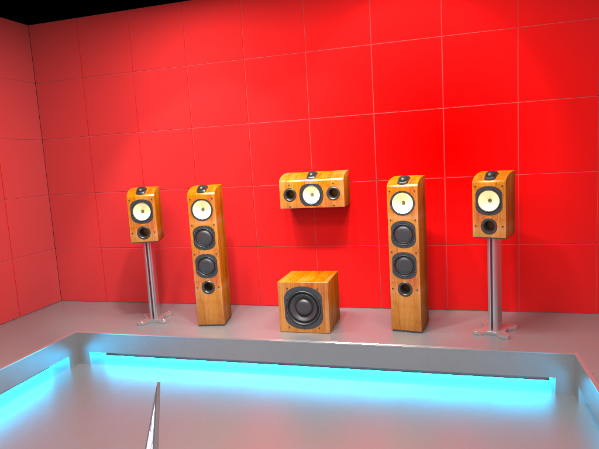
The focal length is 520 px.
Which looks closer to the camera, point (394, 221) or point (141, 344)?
point (394, 221)

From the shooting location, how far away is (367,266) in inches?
159

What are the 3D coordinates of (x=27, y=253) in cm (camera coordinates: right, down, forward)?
(-236, 25, 451)

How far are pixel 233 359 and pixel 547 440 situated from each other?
197 centimetres

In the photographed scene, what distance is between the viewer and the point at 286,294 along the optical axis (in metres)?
3.60

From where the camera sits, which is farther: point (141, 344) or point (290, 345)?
point (141, 344)

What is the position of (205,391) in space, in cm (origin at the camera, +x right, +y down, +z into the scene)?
(-61, 108, 334)

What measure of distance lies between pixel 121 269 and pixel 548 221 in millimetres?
3530

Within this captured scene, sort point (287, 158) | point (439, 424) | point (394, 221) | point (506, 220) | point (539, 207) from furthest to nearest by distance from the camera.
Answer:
1. point (287, 158)
2. point (539, 207)
3. point (394, 221)
4. point (506, 220)
5. point (439, 424)

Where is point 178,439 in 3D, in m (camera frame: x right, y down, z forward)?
(-0.65, 1.15, 2.78)

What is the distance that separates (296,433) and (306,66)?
2.61 meters

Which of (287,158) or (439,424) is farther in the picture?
(287,158)

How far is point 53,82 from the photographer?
4.58 metres

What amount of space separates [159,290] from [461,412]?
2.76m

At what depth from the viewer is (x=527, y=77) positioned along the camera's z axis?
3554 mm

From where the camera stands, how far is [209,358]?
363 centimetres

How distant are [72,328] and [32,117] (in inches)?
76.8

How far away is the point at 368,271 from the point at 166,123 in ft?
6.79

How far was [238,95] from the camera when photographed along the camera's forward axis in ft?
13.6

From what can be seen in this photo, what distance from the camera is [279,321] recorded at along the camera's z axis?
364 cm

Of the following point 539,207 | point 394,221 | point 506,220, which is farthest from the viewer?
point 539,207

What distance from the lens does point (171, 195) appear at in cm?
442

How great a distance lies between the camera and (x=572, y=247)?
3628 millimetres
